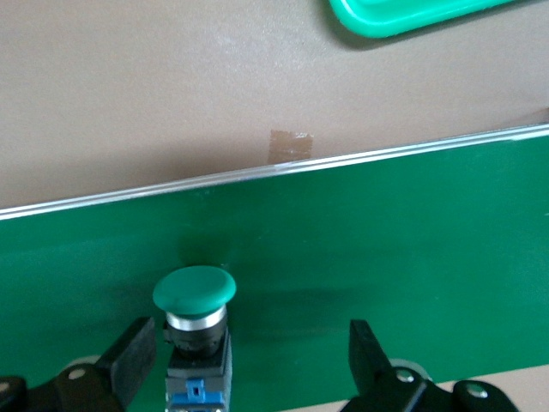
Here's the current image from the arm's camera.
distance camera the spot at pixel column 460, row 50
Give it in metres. About 0.217m
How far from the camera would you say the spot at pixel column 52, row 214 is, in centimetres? About 16.0cm
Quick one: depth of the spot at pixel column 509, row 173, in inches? About 6.8in
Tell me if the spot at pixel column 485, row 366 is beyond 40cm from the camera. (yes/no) No
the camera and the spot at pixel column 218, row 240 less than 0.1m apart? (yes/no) No
